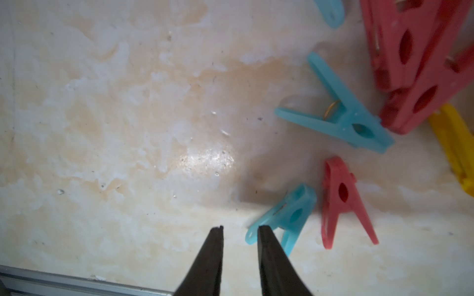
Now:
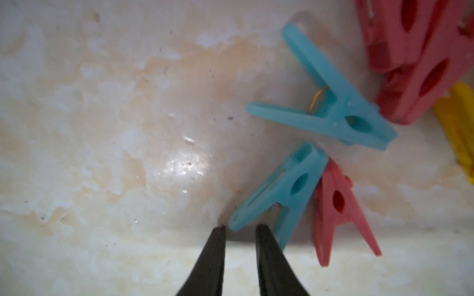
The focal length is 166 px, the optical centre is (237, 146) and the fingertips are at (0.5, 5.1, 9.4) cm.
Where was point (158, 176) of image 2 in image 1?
[197, 160]
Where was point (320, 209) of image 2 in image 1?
[328, 197]
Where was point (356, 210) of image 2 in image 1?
[357, 202]
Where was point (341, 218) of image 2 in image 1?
[345, 207]
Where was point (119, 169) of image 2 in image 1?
[167, 152]
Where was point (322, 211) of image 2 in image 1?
[329, 199]
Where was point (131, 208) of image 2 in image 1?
[172, 184]
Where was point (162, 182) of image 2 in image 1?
[199, 166]
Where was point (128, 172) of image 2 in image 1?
[175, 155]
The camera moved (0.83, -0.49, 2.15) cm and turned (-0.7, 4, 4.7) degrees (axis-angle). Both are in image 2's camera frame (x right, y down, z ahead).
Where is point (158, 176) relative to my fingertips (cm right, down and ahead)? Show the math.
Match in image 1: (197, 160)
Lens distortion: small
Without the rotation = (197, 160) rotated by (0.7, -4, -4.7) degrees = (186, 162)
Disparity in x = 186 - 158 = 28 px
Pixels from centre = 186 - 237 = -51 px
Depth = (focal length * move right - pixels from centre * move ahead) / disparity = (166 * 0.83 - (-51) * 2.15) / 28 = (137.78 - (-109.65)) / 28 = 247.43 / 28 = 8.8 cm
Right of the camera = (x - centre x) * depth / focal length = (158 - 237) * 8.8 / 166 = -4.2 cm
Down from the camera = (y - centre y) * depth / focal length = (176 - 146) * 8.8 / 166 = 1.6 cm
Offset = (right, down, depth) - fingertips = (-4.2, 1.6, 8.8) - (0.5, 5.1, 9.4) = (-4.7, -3.5, -0.6) cm
Between the fingers? no
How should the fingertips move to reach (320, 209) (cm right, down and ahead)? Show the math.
Match in image 1: (328, 197)
Lens distortion: small
Without the rotation = (328, 197) rotated by (0.7, -4, -4.7) degrees = (317, 186)
Disparity in y = 186 - 209 = -23 px
Pixels from centre = 186 - 146 = 40 px
Depth = (focal length * move down - pixels from centre * move ahead) / disparity = (166 * (-0.49) - 40 * 2.15) / (-23) = (-81.34 - 86) / (-23) = -167.34 / (-23) = 7.3 cm
Right of the camera ≈ 3.6 cm
Down from the camera ≈ 2.6 cm
Offset = (right, down, depth) - fingertips = (3.6, 2.6, 7.3) - (0.5, 5.1, 9.4) = (3.1, -2.5, -2.1) cm
Between the fingers? no
